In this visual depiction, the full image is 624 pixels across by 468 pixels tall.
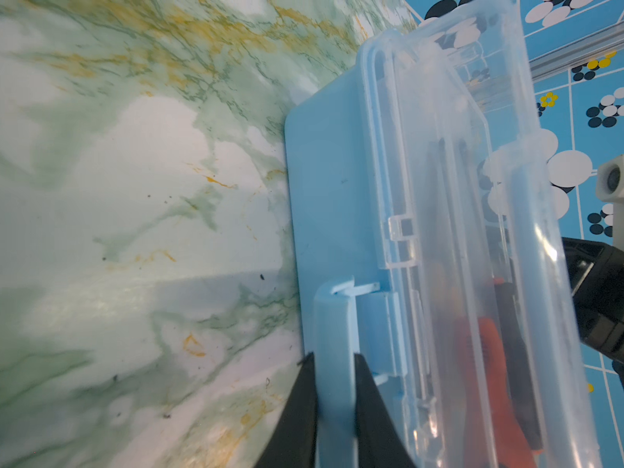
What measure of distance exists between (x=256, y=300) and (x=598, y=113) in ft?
2.53

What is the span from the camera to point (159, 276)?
11.5 cm

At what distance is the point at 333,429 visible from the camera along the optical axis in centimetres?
7.4

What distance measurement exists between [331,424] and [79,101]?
5.26 inches

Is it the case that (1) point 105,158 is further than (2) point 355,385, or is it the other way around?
(1) point 105,158

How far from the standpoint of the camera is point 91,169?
0.336 ft

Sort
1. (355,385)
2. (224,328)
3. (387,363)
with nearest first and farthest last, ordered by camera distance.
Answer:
(355,385), (387,363), (224,328)

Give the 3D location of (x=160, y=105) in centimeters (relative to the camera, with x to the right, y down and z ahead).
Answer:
(-6.7, -5.5, 12.0)

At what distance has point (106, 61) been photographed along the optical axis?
4.24 inches

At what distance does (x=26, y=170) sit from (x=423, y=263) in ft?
0.47

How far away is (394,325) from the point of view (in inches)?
4.09

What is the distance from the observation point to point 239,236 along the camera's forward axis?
5.63 inches

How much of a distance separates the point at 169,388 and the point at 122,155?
89 mm

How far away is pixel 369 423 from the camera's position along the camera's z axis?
2.57 inches

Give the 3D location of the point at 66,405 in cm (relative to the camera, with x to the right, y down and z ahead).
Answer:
(-7.8, 5.1, 9.5)

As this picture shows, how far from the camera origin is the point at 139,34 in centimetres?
11.6

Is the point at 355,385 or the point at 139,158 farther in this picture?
the point at 139,158
